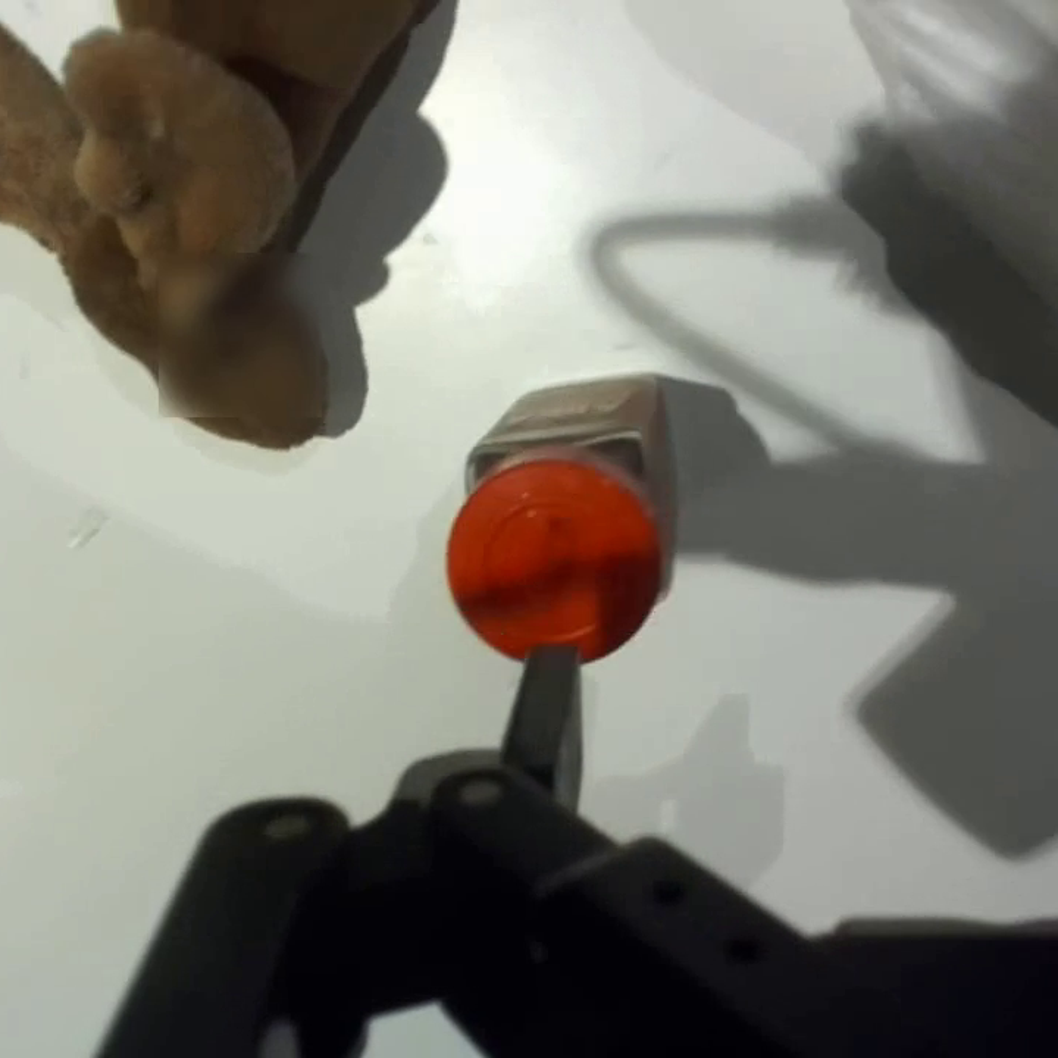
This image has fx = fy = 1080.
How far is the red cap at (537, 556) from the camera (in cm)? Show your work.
Real span ≈ 3.4 cm
Edges: (447, 556), (661, 556)
Span in pixels = 661 − 447 = 214 px
Depth = focal length × real span / span in pixels = 1080 × 3.4 / 214 = 17.2 cm
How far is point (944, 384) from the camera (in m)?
0.310
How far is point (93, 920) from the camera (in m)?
0.377
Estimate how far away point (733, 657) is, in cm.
33.7
